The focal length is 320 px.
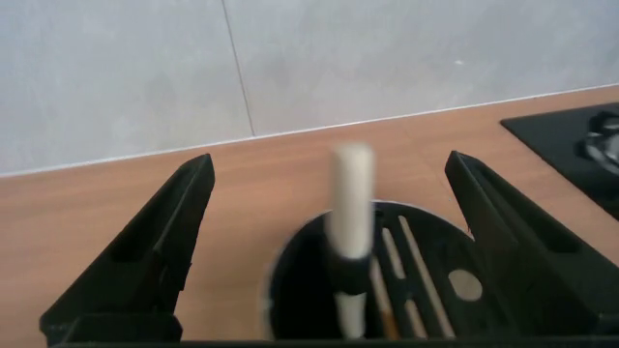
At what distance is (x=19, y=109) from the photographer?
1.826 ft

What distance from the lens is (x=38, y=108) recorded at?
0.561 m

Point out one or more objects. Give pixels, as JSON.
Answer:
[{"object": "handle", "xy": [352, 209]}]

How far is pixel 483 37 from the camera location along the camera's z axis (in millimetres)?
628

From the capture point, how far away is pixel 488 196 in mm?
96

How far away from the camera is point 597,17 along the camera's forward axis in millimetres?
648

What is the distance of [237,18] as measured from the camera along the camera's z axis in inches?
20.73

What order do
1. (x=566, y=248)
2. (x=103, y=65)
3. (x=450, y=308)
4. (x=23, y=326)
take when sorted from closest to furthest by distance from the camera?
(x=566, y=248), (x=450, y=308), (x=23, y=326), (x=103, y=65)

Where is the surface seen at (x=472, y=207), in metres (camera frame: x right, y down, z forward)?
(0.055, 0.010, 0.105)

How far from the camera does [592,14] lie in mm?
641

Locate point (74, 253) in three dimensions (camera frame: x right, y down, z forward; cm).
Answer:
(-34.2, 11.3, 45.0)

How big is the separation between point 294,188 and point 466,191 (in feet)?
1.466

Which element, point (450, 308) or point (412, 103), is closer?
point (450, 308)

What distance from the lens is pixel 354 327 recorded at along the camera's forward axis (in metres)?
0.177

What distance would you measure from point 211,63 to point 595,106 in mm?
814

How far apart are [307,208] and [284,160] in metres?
0.136

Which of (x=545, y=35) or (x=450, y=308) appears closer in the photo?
(x=450, y=308)

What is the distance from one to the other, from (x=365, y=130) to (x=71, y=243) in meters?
0.568
